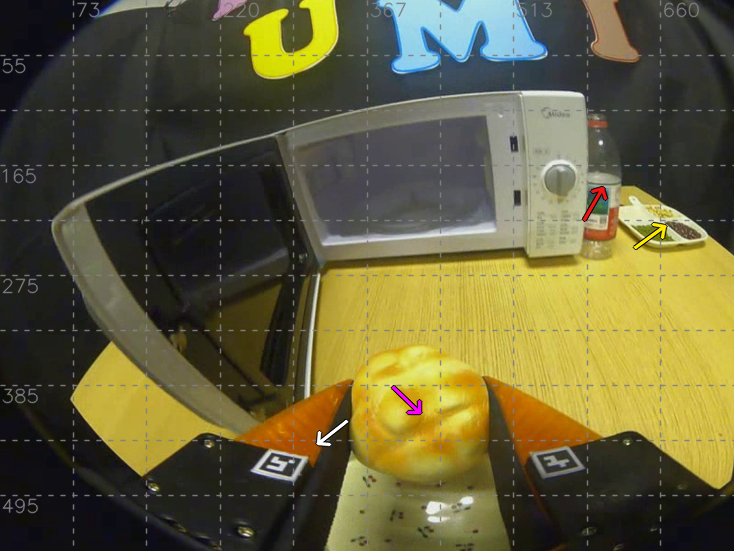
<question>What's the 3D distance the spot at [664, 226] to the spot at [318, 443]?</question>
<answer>about 21.5 inches</answer>
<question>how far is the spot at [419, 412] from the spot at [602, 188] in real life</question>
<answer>about 14.1 inches</answer>
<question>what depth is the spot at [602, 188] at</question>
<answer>about 10.6 inches</answer>
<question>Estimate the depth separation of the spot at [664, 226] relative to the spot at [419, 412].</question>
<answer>about 7.6 inches</answer>
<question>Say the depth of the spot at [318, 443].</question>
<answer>about 3.5 inches</answer>
